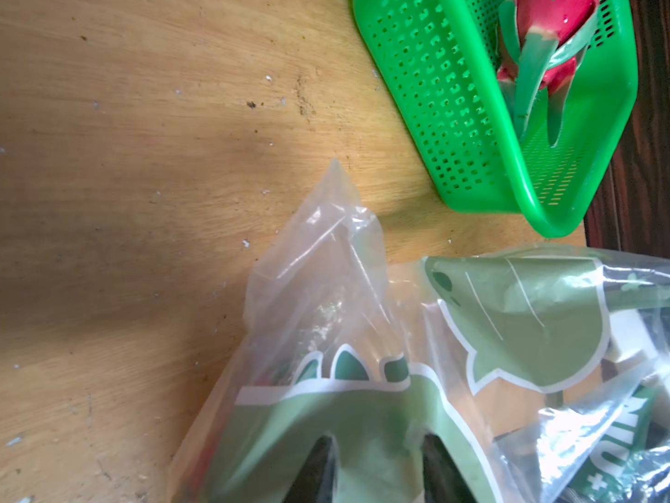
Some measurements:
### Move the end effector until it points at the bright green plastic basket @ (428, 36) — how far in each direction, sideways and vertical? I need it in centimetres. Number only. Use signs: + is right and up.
(3.4, 12.5)

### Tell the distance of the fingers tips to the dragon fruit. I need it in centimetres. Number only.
36.5

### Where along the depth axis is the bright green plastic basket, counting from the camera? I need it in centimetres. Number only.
19.1

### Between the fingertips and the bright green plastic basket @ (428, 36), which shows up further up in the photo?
the bright green plastic basket @ (428, 36)

